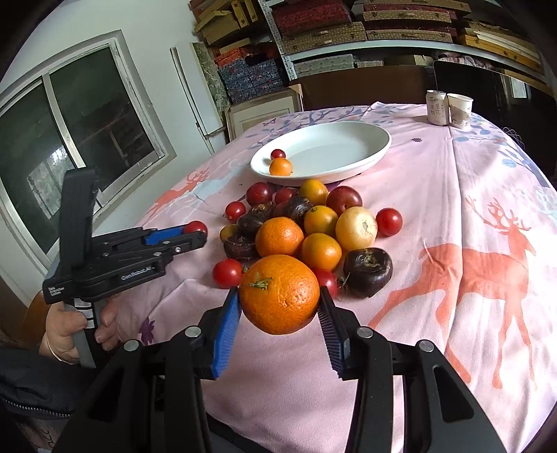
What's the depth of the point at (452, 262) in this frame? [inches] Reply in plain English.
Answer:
Looking through the camera, the point at (452, 262) is about 5.9in away.
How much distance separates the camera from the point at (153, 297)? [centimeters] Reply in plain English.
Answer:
From the lens, the point at (153, 297) is about 22.7cm away.
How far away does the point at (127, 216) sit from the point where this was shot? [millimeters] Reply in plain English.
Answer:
In this image, the depth of the point at (127, 216) is roughly 1050mm.
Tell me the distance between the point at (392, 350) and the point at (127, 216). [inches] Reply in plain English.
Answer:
Between the point at (392, 350) and the point at (127, 216), the distance is 54.7in.
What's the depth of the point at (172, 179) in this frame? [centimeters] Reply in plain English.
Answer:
Along the camera's viewing axis, the point at (172, 179) is 130.5cm out.
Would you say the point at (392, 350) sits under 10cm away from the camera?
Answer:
Yes
